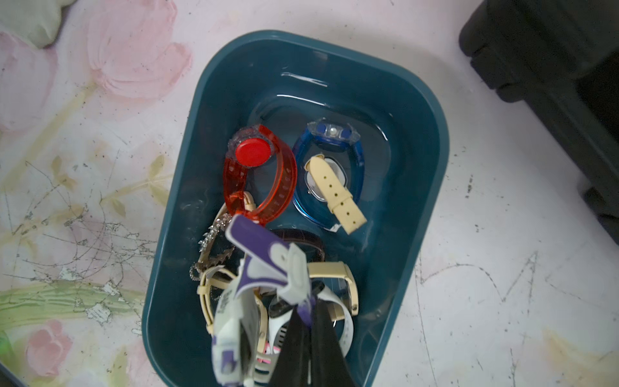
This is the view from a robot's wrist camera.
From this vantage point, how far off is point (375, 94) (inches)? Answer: about 6.2 in
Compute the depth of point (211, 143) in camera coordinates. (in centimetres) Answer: about 16.7 cm
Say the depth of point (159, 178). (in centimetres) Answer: about 21.9 cm
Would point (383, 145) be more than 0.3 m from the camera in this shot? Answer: no
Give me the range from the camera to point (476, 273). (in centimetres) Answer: about 19.4 cm
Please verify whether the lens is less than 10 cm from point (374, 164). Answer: no
